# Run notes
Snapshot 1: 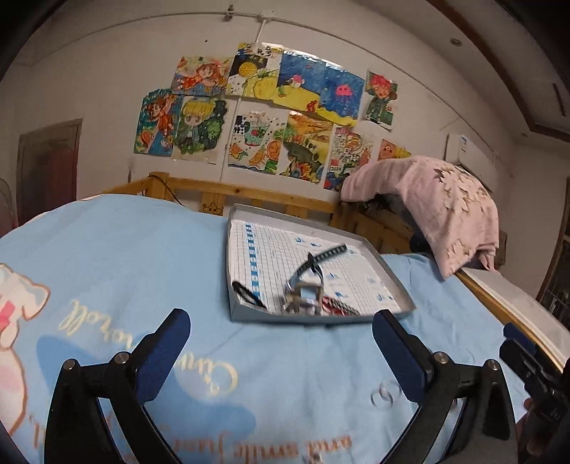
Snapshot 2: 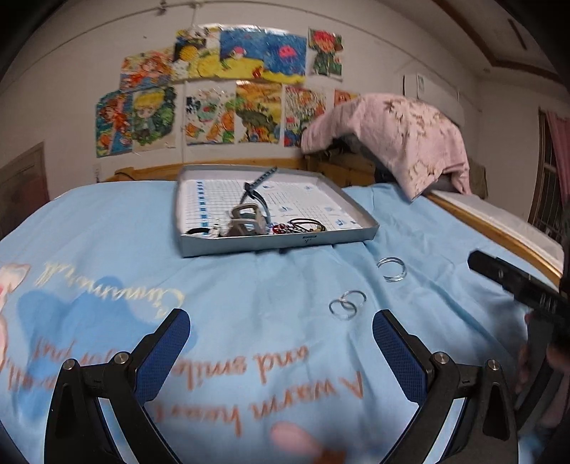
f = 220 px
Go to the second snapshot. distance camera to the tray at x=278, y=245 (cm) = 30.9
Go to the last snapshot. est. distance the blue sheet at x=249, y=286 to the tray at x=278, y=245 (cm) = 8.4
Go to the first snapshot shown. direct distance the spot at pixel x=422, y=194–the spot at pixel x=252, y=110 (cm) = 88.8
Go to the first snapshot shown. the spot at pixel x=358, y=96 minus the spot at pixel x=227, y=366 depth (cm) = 79.6
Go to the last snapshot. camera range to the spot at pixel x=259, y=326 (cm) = 19.8
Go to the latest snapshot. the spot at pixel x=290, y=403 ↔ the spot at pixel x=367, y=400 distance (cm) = 5.5
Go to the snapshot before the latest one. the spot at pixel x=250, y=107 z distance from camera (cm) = 95.4
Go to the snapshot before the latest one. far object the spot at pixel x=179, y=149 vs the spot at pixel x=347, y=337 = spot at pixel x=179, y=149
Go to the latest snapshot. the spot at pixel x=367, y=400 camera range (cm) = 12.2
